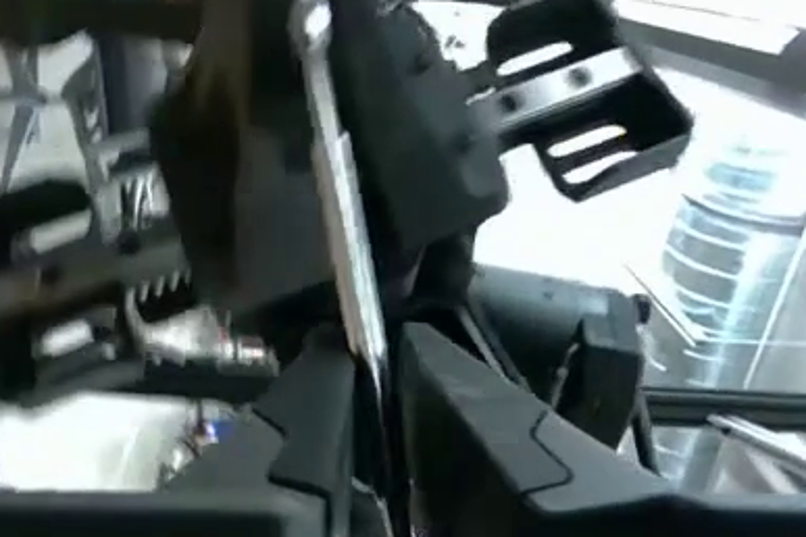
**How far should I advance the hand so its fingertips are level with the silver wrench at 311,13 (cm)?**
About 1.8 cm along the axis.

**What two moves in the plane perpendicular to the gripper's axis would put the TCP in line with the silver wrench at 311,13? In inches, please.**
Go 0.5 in to the left and 2.1 in up.

